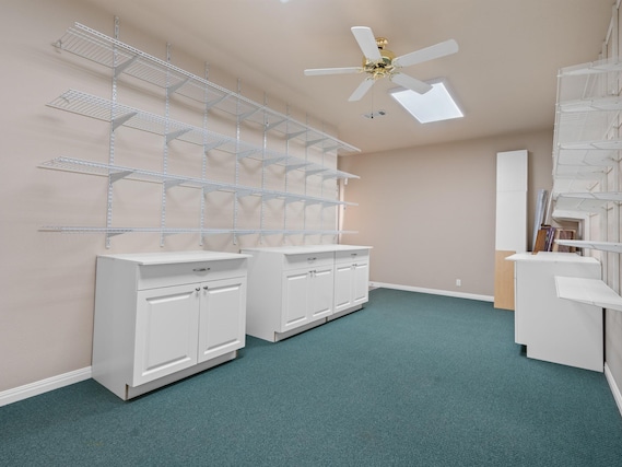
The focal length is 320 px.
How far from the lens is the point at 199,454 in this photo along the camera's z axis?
158cm

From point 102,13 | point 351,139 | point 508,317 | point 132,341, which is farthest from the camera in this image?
point 351,139

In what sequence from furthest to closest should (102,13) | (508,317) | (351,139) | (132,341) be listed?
(351,139)
(508,317)
(102,13)
(132,341)

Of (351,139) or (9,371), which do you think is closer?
(9,371)

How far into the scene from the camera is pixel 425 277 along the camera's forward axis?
5675 millimetres

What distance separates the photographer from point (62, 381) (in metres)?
2.26

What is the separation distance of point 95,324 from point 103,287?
30 cm

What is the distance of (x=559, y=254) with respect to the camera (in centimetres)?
337

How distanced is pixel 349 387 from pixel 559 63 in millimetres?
3380

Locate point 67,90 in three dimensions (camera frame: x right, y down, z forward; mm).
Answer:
(-1690, -995, 2313)

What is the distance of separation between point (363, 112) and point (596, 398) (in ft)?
12.1

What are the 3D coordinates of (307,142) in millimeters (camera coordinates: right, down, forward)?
(-37, -1217, 4333)

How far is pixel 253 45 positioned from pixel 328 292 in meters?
2.59

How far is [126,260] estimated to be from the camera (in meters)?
2.14

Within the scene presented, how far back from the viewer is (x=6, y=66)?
2069 mm

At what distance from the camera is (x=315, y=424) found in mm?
1808

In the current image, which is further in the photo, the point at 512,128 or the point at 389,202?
the point at 389,202

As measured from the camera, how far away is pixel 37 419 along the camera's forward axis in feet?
6.16

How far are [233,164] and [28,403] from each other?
243 cm

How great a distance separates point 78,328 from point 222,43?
8.35ft

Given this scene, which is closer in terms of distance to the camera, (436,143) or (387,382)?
(387,382)

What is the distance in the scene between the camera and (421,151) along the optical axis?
581 centimetres

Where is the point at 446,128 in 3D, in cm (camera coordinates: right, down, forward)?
(205, -158, 478)
